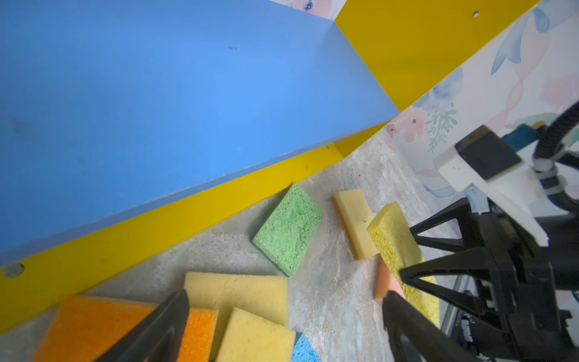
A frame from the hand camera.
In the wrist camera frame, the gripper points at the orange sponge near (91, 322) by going down.
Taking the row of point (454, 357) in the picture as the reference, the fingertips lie above it.
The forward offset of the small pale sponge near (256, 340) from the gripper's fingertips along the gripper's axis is 0.05 m.
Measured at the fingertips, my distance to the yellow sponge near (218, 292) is 0.14 m.
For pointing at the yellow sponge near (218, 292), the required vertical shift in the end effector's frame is down.
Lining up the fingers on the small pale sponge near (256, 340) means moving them 0.03 m left and 0.12 m down.
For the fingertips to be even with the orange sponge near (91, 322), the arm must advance 0.03 m.
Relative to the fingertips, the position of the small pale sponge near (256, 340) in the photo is lower.
